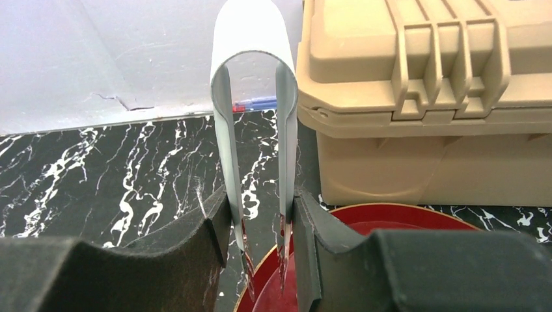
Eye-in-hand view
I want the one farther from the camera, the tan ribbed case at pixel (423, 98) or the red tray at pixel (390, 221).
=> red tray
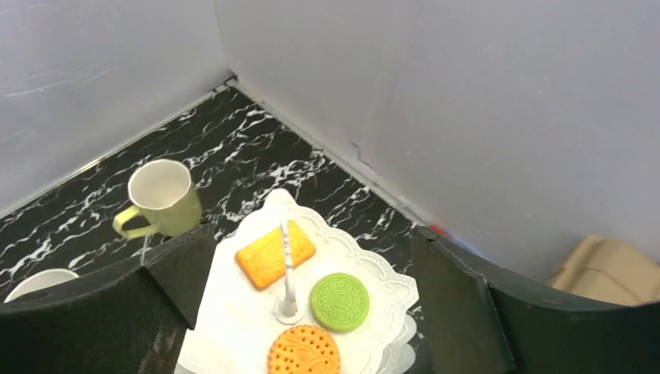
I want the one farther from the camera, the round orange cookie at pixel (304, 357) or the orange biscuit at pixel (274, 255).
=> orange biscuit
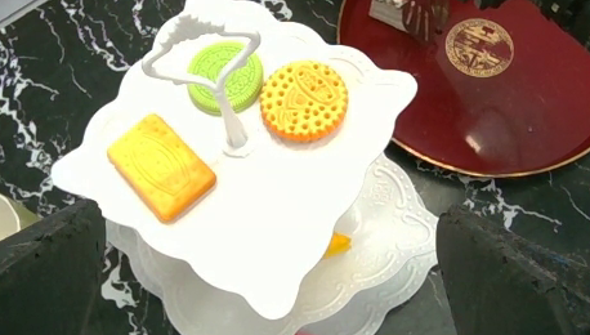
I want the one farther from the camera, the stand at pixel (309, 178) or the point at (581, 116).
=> point at (581, 116)
